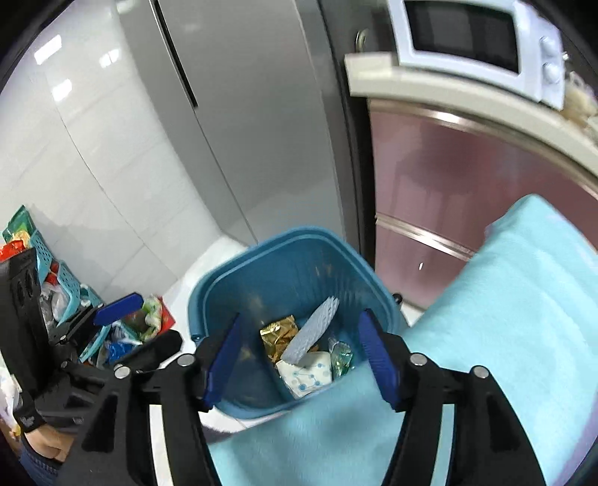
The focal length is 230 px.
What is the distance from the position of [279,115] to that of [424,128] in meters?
0.343

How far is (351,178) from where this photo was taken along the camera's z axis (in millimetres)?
606

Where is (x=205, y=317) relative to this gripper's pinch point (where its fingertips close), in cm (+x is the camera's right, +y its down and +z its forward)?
(-11.7, 3.6, 12.8)

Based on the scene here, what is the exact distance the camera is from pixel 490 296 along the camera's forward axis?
124 millimetres

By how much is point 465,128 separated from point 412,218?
294 millimetres

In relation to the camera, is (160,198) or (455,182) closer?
(455,182)

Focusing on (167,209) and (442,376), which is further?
(167,209)

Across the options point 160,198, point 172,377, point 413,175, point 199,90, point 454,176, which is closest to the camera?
point 172,377

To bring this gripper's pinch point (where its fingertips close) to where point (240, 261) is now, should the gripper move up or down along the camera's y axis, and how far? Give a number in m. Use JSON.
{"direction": "up", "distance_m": 0.032}

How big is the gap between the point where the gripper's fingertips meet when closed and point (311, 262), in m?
0.258

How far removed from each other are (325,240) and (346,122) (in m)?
0.364

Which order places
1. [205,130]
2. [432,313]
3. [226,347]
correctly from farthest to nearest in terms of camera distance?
[205,130], [432,313], [226,347]

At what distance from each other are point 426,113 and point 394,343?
0.452 meters

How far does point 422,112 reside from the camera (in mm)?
335

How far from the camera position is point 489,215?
37.6 centimetres

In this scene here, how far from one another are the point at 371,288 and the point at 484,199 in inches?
14.74

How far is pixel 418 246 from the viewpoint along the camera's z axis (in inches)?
23.74

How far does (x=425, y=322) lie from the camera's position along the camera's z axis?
13.3cm

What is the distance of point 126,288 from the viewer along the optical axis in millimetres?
1048

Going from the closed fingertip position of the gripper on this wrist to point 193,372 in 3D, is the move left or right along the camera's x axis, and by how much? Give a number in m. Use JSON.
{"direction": "left", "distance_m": 0.039}

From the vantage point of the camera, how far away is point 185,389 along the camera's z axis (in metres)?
0.056

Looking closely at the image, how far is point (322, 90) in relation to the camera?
0.405 m

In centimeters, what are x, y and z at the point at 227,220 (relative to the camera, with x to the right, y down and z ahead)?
(-42.1, -21.8, 126.0)

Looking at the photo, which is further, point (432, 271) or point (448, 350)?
point (432, 271)

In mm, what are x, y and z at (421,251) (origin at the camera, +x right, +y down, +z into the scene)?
(355, -20, 611)

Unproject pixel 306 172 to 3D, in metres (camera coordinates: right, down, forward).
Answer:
(0.017, -0.235, 0.598)

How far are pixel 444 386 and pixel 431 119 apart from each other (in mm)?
464
